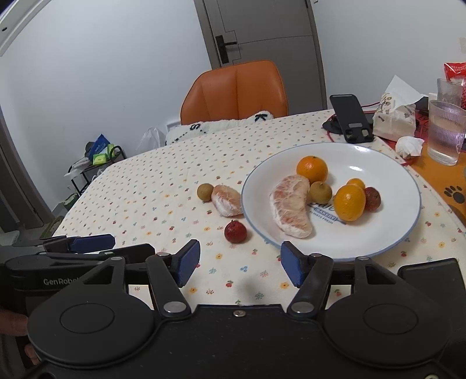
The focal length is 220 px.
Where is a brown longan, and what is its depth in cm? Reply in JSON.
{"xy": [205, 192], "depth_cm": 30.8}
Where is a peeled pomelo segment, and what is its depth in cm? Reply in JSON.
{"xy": [227, 201], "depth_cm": 27.0}
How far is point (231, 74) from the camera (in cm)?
81.5
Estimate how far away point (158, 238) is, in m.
0.27
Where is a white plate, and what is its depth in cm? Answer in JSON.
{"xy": [379, 163], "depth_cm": 24.5}
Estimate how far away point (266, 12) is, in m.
1.23
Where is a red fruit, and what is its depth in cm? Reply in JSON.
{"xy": [372, 198], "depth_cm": 20.8}
